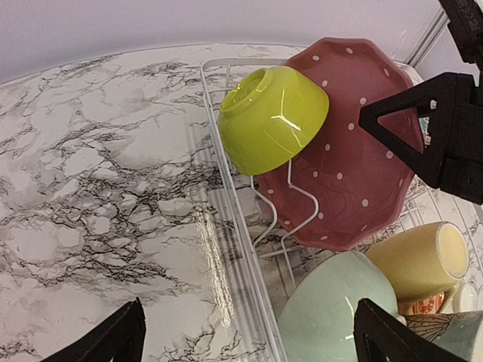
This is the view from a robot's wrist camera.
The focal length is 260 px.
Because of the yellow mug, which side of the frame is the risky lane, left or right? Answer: Right
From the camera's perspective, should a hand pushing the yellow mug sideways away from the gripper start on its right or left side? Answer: Left
